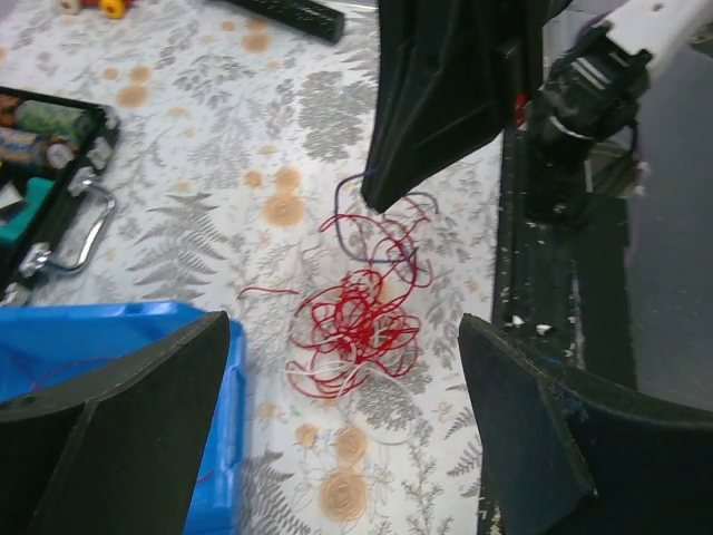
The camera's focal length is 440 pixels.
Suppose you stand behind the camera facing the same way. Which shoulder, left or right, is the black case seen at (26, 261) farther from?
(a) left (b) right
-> (b) right
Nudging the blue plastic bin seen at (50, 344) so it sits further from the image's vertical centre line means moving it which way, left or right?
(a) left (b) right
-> (a) left
